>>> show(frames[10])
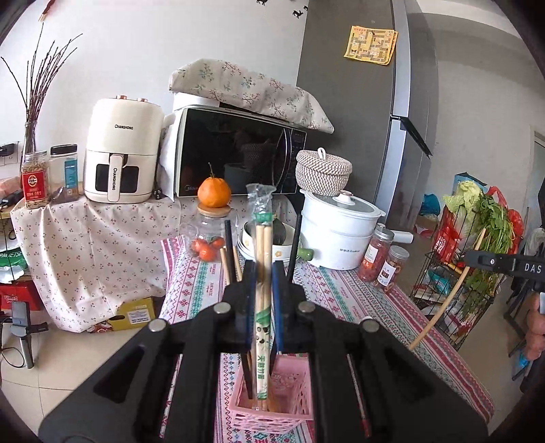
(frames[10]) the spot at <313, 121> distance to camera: 26.6 inches
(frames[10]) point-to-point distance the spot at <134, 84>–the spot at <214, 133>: 17.3 inches
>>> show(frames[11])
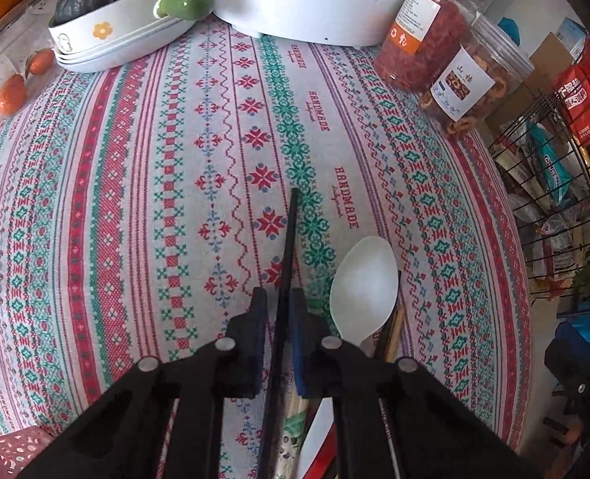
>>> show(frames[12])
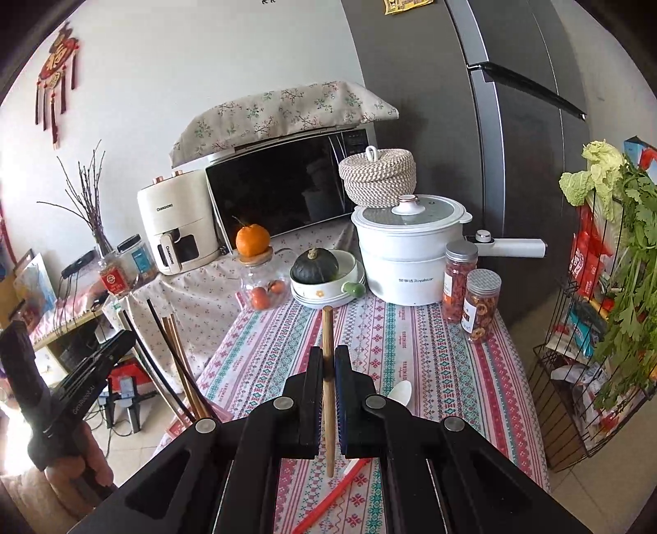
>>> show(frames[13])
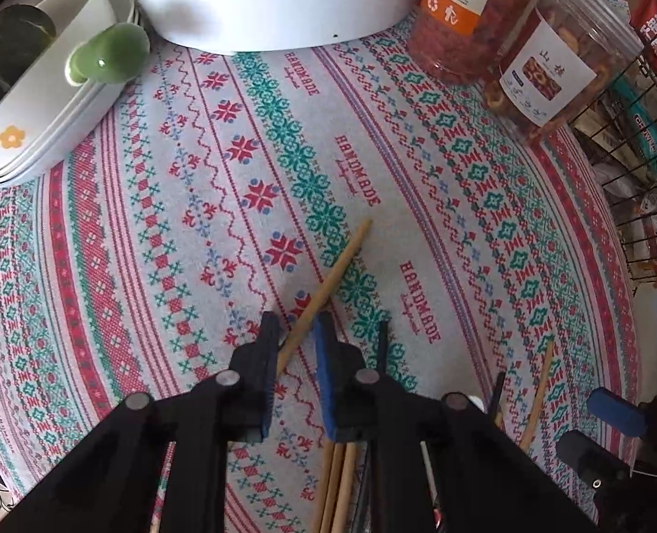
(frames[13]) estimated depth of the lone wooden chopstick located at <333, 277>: 5.1 inches
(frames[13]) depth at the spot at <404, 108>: 5.8 inches
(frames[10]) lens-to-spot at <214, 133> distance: 20.7 inches
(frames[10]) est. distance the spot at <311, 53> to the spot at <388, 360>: 47.0 inches
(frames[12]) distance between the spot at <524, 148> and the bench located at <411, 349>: 21.9 inches
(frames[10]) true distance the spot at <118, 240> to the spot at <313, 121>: 29.1 inches
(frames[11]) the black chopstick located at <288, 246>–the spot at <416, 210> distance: 3.7 inches
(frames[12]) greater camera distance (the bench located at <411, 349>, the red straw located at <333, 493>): the bench
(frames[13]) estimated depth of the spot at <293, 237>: 5.2 inches
